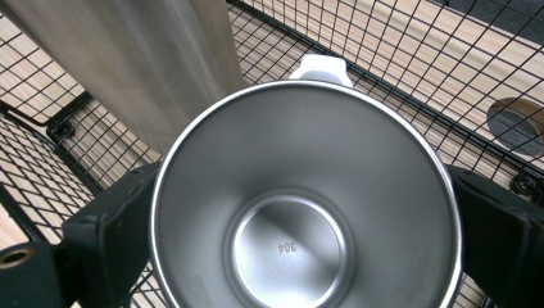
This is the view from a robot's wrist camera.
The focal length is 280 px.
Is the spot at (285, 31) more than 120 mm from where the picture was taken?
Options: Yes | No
Yes
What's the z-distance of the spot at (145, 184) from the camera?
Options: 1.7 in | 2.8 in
2.8 in
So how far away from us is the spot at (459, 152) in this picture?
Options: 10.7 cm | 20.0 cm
20.0 cm
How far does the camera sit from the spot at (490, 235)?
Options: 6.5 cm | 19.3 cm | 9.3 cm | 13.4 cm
6.5 cm
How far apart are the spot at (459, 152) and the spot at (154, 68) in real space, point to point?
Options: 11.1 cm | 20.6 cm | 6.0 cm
20.6 cm
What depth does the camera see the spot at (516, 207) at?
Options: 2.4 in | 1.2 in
2.4 in
